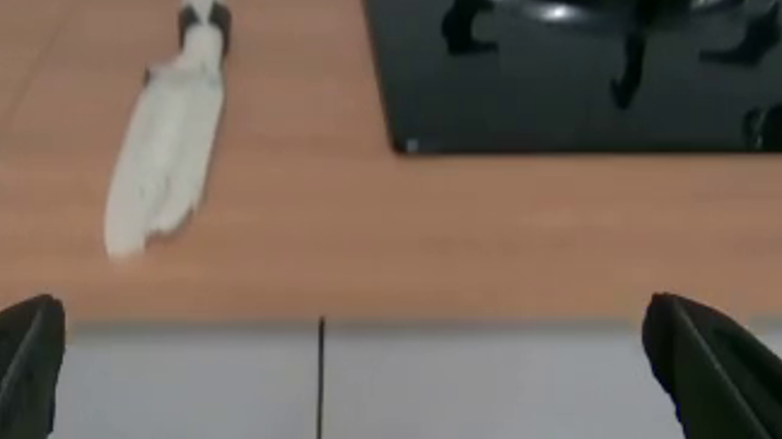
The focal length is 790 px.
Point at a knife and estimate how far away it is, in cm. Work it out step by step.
Pixel: (172, 129)
Edge pixels: (133, 112), (215, 133)
Size in pixels = sqrt((215 - 133)^2 + (133 - 112)^2) = 85 px
Physical size: about 3.5 cm
Depth = focal length * physical size / size in pixels = 790 * 3.5 / 85 = 32.5 cm
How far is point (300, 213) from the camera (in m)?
0.318
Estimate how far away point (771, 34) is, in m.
0.421
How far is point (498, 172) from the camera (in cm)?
34.1
